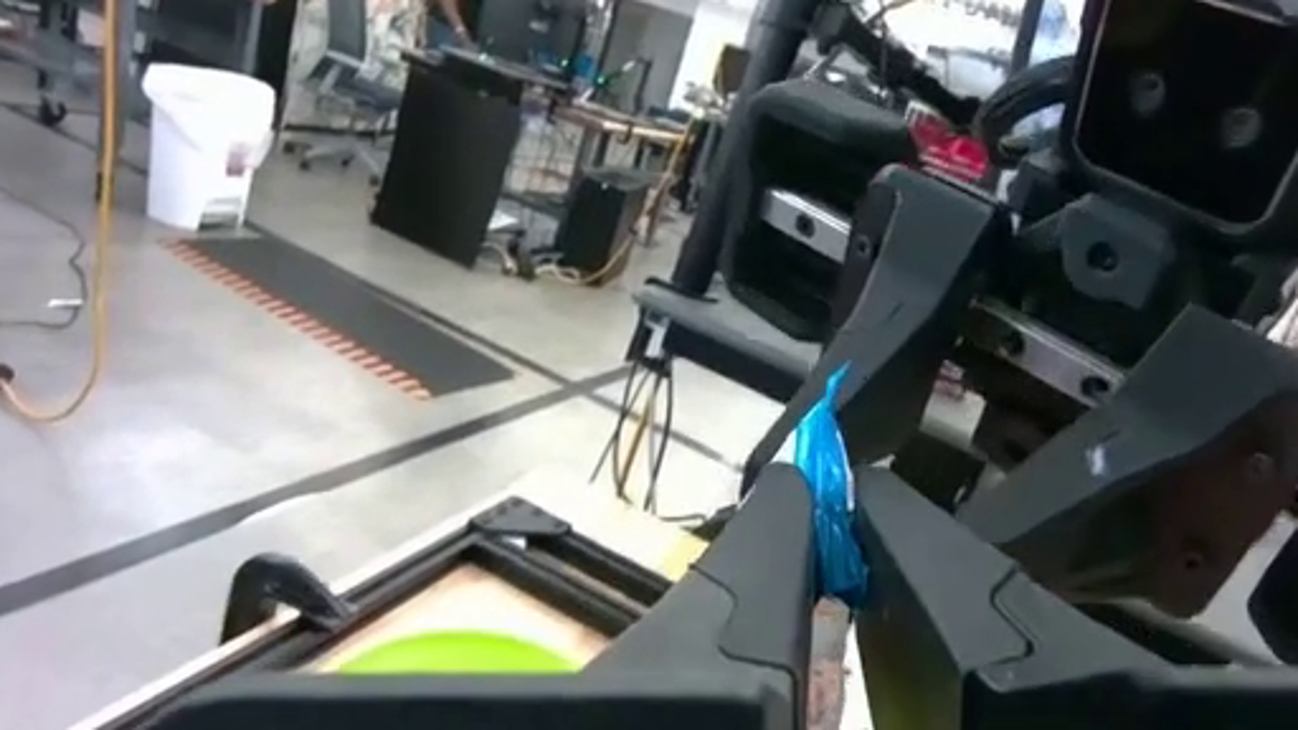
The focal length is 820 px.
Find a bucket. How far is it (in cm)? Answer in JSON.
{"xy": [214, 105], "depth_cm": 330.4}
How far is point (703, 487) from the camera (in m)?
2.737
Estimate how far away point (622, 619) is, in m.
0.597
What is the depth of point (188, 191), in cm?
338.3
